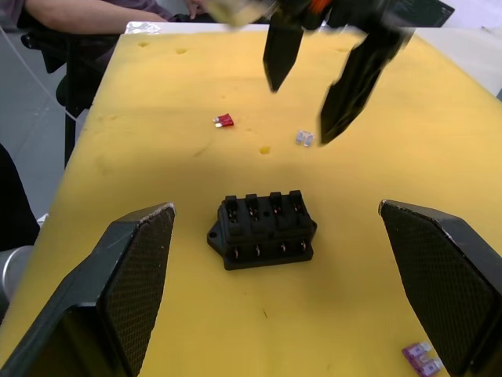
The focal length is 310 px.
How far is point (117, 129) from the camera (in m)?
0.308
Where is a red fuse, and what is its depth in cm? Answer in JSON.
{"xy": [223, 121], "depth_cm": 32.6}
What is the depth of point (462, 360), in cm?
6.6
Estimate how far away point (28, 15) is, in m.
0.810
